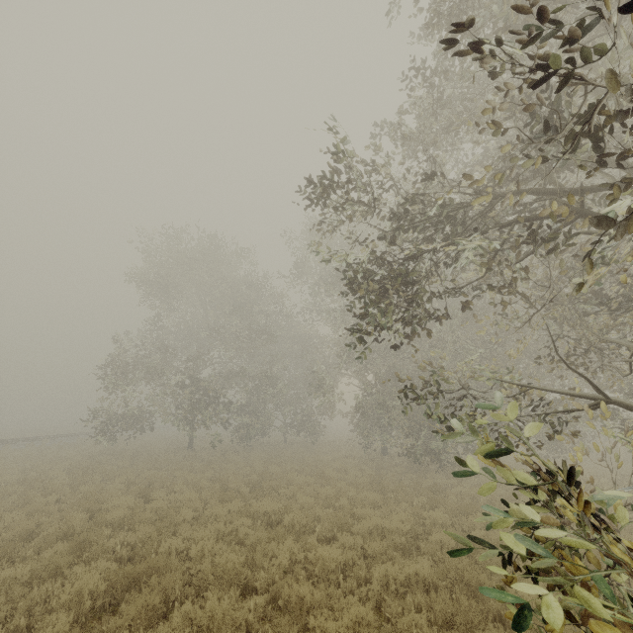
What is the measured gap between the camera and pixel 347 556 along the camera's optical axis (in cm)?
685

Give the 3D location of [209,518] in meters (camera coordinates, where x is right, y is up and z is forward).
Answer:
(-3.08, -5.81, 9.09)

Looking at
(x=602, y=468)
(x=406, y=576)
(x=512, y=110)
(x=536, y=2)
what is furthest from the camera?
(x=602, y=468)

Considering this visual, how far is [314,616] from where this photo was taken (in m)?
5.19

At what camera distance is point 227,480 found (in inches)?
576

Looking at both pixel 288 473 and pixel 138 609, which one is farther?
pixel 288 473

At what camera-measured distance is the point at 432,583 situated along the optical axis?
20.5 ft

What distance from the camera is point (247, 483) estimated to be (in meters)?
13.3

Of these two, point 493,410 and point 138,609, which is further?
point 493,410

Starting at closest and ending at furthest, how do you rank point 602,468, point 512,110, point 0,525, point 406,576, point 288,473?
point 512,110 < point 406,576 < point 0,525 < point 288,473 < point 602,468

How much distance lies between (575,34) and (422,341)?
17705mm

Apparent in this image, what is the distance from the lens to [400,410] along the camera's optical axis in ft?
55.6

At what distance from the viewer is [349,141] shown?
443 cm

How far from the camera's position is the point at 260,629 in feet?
15.3

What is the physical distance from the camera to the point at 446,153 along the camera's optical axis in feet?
34.2

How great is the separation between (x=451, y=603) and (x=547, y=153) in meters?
7.18

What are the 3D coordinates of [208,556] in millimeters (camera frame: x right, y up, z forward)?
(-2454, -5435, 7172)

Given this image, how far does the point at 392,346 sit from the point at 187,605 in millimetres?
5462

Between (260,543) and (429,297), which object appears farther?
(260,543)

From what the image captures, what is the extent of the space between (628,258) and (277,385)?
20.6 metres

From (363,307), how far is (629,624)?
477 cm

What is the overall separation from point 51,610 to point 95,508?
535cm
